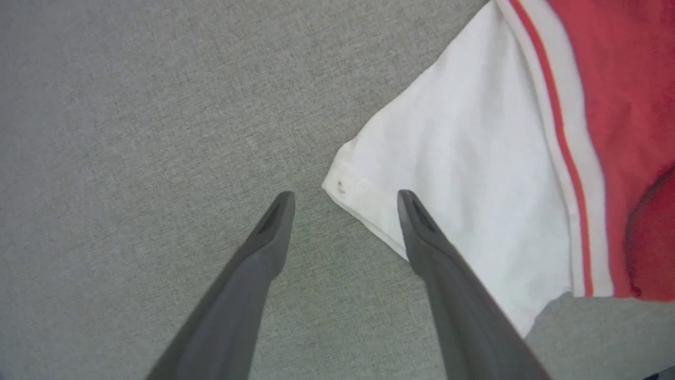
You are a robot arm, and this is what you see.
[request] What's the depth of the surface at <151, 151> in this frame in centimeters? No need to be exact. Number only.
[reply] 15
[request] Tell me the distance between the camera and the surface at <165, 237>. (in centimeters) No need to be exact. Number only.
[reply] 15
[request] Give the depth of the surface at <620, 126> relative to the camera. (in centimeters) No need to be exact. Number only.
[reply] 12
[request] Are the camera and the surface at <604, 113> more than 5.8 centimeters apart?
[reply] Yep
